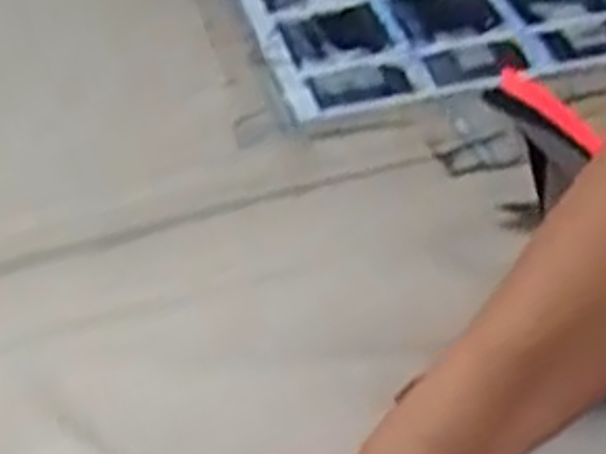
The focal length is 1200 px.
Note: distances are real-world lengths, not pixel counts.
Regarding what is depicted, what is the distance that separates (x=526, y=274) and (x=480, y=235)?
267mm

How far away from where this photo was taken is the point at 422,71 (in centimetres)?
88.2

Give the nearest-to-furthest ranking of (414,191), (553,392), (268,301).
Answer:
(553,392)
(268,301)
(414,191)

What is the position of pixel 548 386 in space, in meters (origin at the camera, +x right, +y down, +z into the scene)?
(0.092, 0.060, 0.466)

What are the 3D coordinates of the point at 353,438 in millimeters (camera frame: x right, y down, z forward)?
(26, 110, 638)

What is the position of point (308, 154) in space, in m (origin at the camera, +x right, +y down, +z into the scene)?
(0.003, -0.048, 0.797)

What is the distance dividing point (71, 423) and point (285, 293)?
0.149m

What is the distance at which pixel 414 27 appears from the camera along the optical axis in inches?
36.07

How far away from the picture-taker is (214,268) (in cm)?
72.1

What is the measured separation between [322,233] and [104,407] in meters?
0.181

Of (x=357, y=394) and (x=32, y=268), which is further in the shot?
(x=32, y=268)

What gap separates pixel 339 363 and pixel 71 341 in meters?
0.151

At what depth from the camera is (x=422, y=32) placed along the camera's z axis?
91.3 centimetres

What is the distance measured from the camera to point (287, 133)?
82.3 centimetres

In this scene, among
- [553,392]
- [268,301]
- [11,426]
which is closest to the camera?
[553,392]

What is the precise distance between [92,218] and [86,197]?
0.077 ft

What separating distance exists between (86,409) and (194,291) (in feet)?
0.331

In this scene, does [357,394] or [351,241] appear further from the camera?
[351,241]

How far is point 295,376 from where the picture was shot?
667 millimetres

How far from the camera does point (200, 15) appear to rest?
0.901 m

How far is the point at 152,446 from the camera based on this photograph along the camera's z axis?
632mm

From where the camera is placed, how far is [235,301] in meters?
0.704

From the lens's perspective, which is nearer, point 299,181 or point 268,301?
point 268,301
